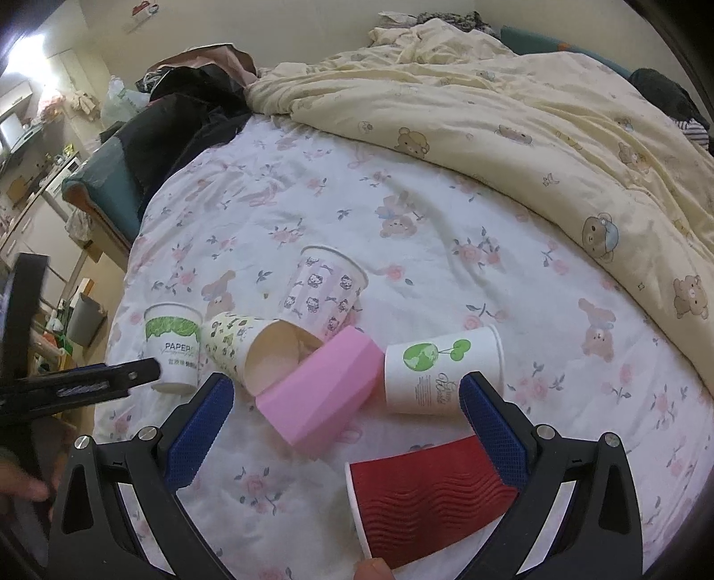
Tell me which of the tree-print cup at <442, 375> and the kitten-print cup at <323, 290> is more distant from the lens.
kitten-print cup

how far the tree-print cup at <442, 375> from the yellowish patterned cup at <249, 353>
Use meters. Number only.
0.138

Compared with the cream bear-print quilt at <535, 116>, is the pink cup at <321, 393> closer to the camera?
yes

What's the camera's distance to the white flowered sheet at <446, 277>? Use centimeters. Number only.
27.2

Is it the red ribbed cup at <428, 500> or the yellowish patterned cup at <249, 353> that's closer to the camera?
red ribbed cup

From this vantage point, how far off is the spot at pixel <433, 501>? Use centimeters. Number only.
11.2

